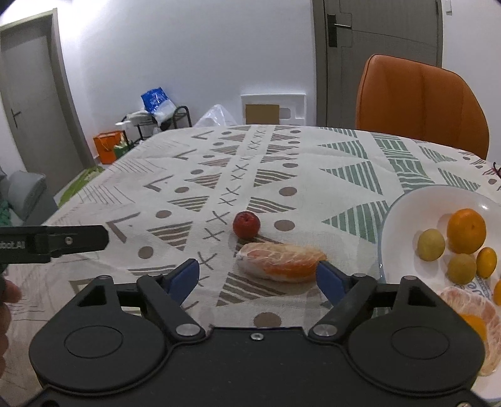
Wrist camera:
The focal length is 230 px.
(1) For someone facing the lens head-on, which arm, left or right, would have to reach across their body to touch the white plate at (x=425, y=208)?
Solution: right
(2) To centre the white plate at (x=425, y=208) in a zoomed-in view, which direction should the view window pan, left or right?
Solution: right
